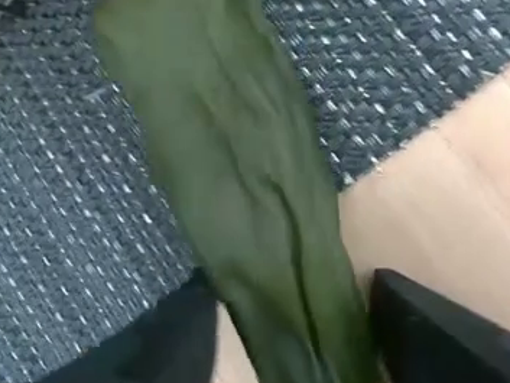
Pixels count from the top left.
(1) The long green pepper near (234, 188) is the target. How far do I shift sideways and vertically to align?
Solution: Left: 1.5 centimeters, then up: 2.3 centimeters
